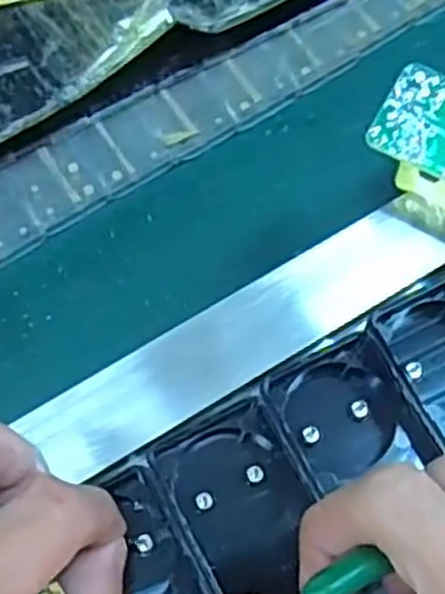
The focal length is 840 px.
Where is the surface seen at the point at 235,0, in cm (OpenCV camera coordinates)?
(0.5, -12.4, 36.7)

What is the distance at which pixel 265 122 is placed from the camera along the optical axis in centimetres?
39.2

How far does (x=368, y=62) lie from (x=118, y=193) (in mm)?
131

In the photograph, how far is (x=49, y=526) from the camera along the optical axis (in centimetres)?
19.6

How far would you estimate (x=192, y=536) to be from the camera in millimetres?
269

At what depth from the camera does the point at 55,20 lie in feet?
1.185

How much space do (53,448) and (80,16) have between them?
186 millimetres

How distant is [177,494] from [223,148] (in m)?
0.176

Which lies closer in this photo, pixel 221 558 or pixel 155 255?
pixel 221 558

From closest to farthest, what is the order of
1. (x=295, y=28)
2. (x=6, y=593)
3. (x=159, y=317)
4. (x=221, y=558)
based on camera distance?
1. (x=6, y=593)
2. (x=221, y=558)
3. (x=159, y=317)
4. (x=295, y=28)

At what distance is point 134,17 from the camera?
362 mm

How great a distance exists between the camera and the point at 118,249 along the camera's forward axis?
0.370 meters

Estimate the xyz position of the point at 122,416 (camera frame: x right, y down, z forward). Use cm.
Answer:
(-3.6, 4.3, 29.9)

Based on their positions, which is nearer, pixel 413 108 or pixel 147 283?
pixel 413 108

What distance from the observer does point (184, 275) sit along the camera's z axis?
0.368m

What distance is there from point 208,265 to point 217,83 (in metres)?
0.085

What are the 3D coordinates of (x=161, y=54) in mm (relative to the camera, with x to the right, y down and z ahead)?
(-28, -108, 387)

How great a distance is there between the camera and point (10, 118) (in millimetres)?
343

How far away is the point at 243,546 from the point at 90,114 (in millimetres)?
208

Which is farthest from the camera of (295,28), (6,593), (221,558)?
(295,28)

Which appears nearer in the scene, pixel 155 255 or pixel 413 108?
pixel 413 108

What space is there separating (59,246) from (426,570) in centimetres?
22.6

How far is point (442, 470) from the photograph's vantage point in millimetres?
223
